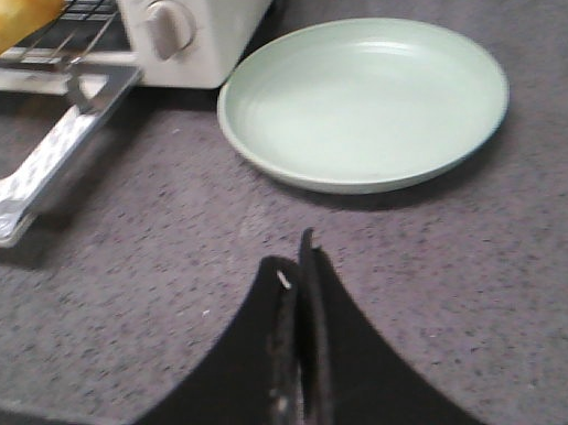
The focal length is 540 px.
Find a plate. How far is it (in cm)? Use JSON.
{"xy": [366, 105], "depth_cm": 40.4}
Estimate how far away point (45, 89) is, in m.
0.41
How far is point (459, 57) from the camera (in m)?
0.41
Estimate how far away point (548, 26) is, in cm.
46.7
